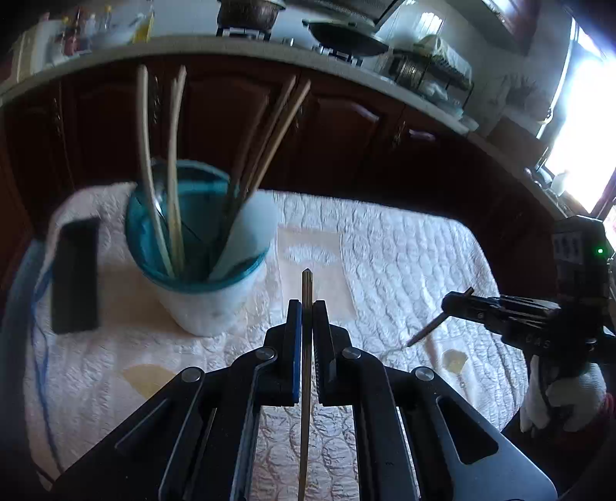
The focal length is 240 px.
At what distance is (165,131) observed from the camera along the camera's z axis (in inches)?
21.93

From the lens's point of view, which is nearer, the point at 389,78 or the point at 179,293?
the point at 179,293

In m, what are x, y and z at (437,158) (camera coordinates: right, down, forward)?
(0.588, -0.415, 0.883)

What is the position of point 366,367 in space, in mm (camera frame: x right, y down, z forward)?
(21, 39, 71)

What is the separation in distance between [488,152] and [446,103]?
0.427 m

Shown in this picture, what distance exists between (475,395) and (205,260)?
409 mm

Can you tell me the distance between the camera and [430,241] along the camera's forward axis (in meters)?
0.415

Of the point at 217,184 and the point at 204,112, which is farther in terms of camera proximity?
the point at 204,112

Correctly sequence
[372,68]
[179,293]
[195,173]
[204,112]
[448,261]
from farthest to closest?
1. [372,68]
2. [204,112]
3. [448,261]
4. [195,173]
5. [179,293]

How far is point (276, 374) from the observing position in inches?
2.93

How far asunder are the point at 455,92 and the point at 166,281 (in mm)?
1714

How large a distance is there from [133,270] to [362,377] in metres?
0.278

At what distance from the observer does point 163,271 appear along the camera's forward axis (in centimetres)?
18.0

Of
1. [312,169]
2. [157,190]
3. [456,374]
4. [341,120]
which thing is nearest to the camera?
[157,190]

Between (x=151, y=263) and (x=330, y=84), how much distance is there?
69.3 cm

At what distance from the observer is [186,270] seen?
19.7 cm

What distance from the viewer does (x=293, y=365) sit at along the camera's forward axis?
77 mm

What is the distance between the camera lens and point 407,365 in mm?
261

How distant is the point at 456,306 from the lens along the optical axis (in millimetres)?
171

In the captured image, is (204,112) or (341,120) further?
(341,120)

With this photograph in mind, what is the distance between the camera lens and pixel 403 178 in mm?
938

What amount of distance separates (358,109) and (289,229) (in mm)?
584

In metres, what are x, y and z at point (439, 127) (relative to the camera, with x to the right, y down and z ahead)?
(0.549, -0.508, 0.759)
